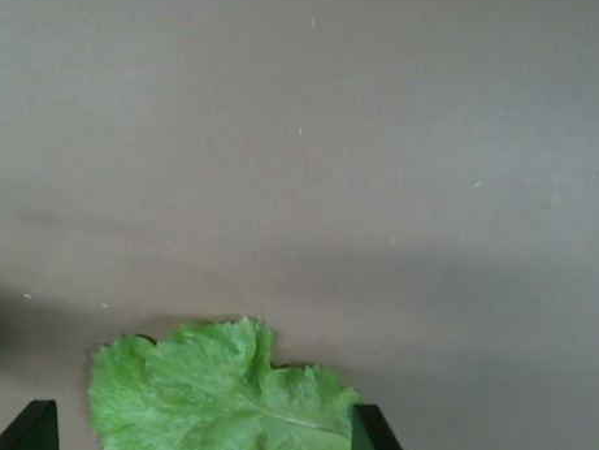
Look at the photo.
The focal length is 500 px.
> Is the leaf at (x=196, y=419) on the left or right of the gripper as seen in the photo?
left
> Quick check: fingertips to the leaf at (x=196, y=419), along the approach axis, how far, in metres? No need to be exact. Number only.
0.11
